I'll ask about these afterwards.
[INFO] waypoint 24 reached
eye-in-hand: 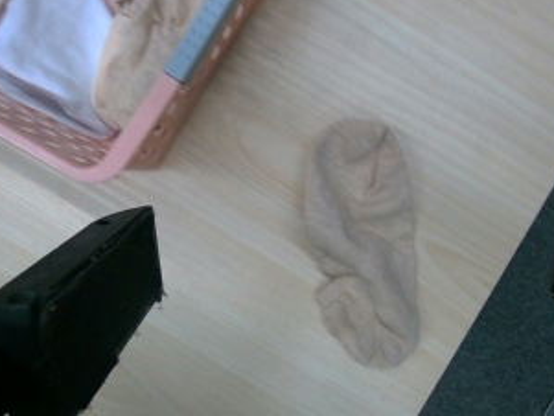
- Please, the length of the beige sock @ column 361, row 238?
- That's around 6.7 inches.
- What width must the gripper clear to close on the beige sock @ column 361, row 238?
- Probably around 2.9 inches.
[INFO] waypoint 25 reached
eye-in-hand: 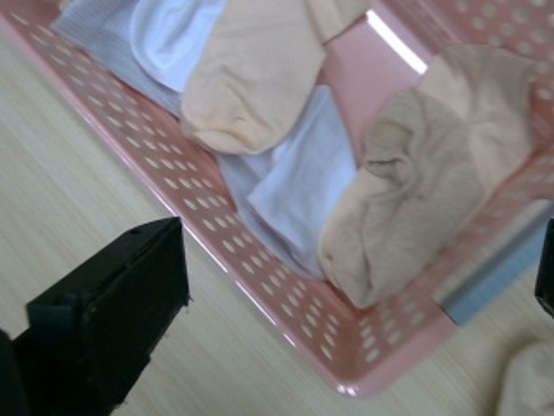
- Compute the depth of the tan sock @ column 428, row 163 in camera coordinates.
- Depth: 9.4 inches.
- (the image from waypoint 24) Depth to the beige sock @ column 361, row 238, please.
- 10.9 inches or so.
